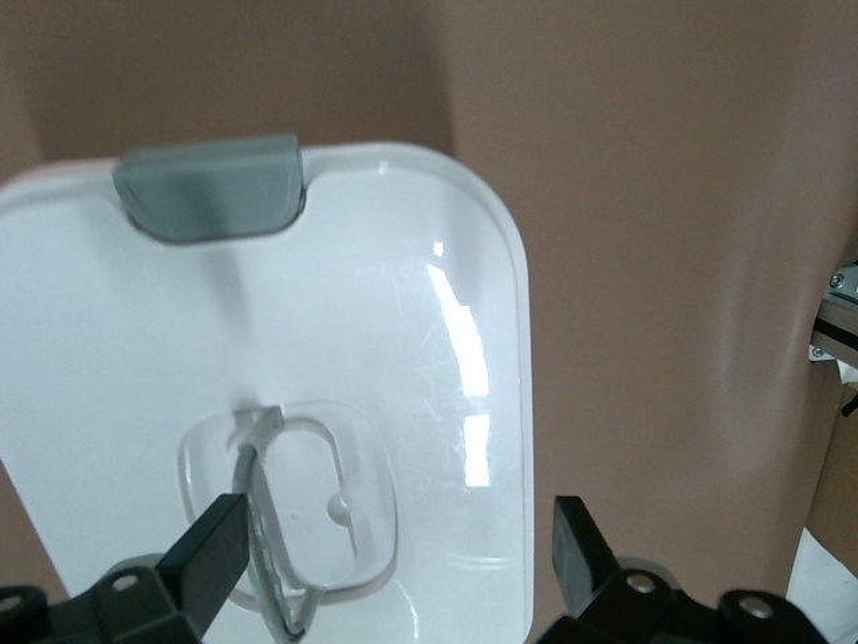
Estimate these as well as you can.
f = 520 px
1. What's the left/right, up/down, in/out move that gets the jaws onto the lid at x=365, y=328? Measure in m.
left: 0.02 metres; up: 0.06 metres; forward: 0.06 metres
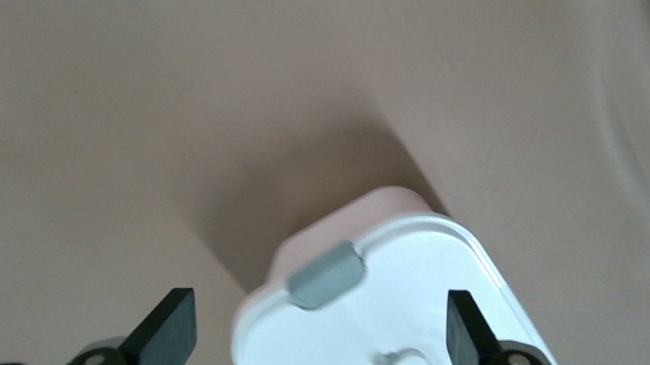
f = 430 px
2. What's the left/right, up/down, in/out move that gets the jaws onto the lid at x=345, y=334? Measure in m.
right: 0.01 metres; down: 0.11 metres; forward: 0.19 metres
